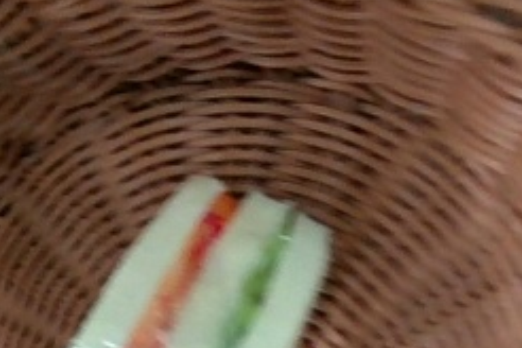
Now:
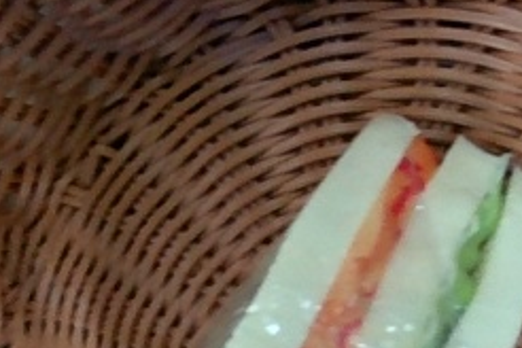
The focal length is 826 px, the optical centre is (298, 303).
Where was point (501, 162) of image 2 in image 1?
[286, 207]
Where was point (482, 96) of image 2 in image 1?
[276, 154]
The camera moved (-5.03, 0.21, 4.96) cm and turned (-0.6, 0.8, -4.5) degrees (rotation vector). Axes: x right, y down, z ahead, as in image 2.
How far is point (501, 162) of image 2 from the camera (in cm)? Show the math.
In image 1: (286, 207)
Lens distortion: small
Without the rotation = (286, 207) rotated by (0.6, -0.8, 4.5) degrees = (282, 197)
Disparity in x = 282 − 501 = -219 px
Pixels from centre = 282 − 298 = -16 px
Depth = (focal length × move right − pixels from centre × move ahead) ÷ disparity = (826 × (-5.03) − (-16) × 4.96) ÷ (-219) = (-4154.78 − (-79.36)) ÷ (-219) = -4075.42 ÷ (-219) = 18.6 cm
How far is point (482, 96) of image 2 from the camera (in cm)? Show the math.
In image 1: (276, 154)
Lens distortion: small
Without the rotation = (276, 154) rotated by (0.6, -0.8, 4.5) degrees = (277, 143)
Disparity in x = 277 − 482 = -205 px
Pixels from centre = 277 − 298 = -21 px
Depth = (focal length × move right − pixels from centre × move ahead) ÷ disparity = (826 × (-5.03) − (-21) × 4.96) ÷ (-205) = (-4154.78 − (-104.16)) ÷ (-205) = -4050.62 ÷ (-205) = 19.8 cm
